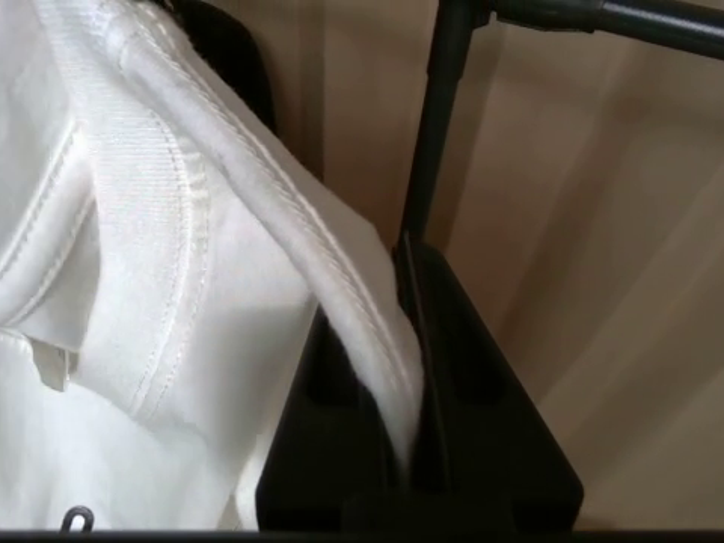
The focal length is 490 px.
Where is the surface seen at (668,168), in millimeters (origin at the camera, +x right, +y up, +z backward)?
(341, 115, -548)

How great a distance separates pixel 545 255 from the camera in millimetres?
694

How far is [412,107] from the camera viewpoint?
0.591 m

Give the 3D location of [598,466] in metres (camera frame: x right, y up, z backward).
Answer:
(0.432, -0.358, -0.901)

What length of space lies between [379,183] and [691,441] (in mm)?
628

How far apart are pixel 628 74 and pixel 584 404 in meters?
0.545

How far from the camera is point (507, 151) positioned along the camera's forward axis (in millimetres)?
602

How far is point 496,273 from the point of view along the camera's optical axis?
750mm

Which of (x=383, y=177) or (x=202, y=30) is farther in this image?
(x=383, y=177)

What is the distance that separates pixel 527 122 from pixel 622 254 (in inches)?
8.67

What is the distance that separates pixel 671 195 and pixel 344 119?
0.398 m

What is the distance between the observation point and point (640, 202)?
587 mm

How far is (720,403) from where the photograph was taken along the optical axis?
2.308ft

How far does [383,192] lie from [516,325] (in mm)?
311

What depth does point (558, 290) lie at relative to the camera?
72.0 centimetres

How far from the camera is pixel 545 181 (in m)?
0.624

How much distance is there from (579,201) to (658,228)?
9.4 centimetres

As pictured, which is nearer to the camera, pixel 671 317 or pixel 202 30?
pixel 202 30

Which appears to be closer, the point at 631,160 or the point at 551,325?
the point at 631,160

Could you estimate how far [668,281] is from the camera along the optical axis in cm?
63.2

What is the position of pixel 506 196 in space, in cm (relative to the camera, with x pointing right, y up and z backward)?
(19.0, 9.9, -65.2)
